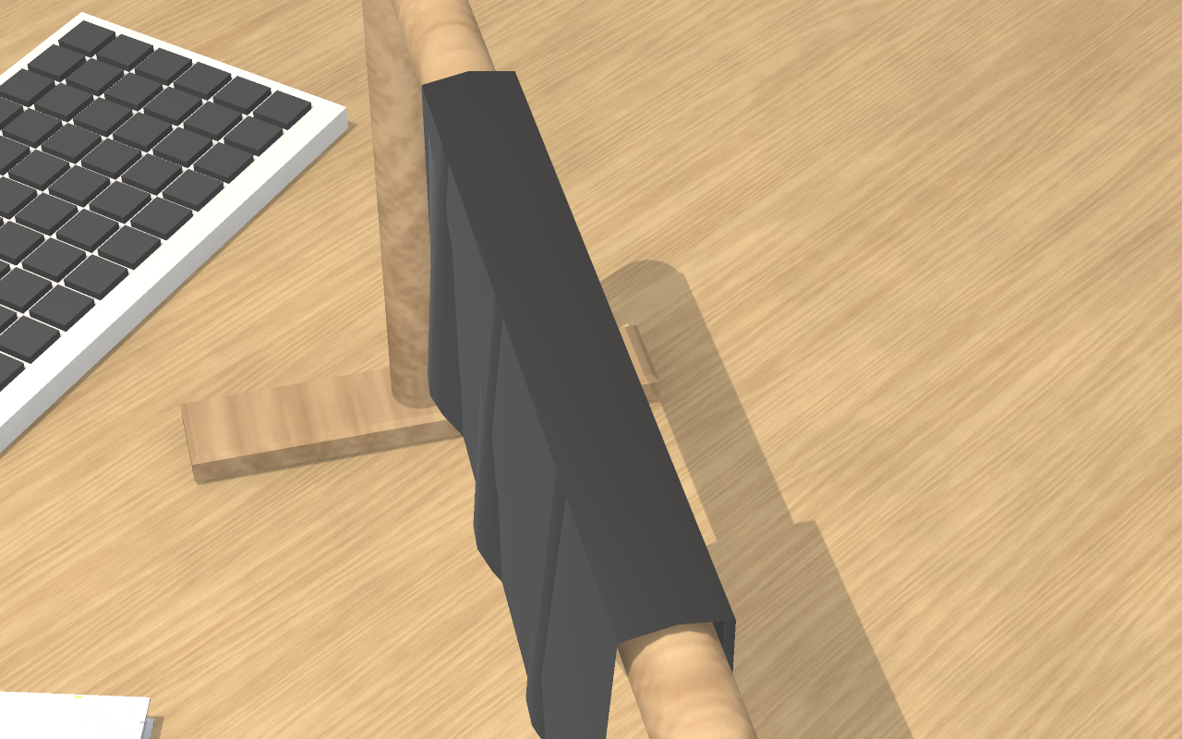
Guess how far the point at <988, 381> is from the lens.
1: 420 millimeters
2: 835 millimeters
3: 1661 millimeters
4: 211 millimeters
2: 835 millimeters
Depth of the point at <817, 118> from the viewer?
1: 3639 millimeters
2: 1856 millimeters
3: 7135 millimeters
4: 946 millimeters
4: 946 millimeters
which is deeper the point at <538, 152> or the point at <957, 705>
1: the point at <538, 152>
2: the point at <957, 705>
2: the point at <957, 705>
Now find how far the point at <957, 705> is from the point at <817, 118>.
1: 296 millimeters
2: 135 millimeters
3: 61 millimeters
1: 296 millimeters
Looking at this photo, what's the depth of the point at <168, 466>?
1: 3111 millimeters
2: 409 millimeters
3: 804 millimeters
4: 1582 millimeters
3: 804 millimeters
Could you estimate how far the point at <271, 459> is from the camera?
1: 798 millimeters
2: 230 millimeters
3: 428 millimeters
1: 798 millimeters
